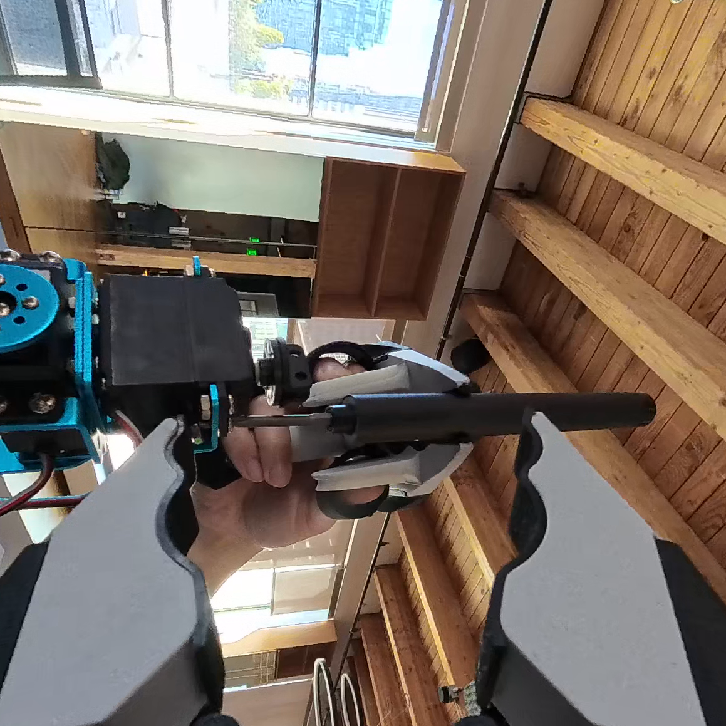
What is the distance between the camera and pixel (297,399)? 16.3 cm.
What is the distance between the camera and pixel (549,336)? 340.7 cm.
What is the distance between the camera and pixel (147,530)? 8.5 cm.
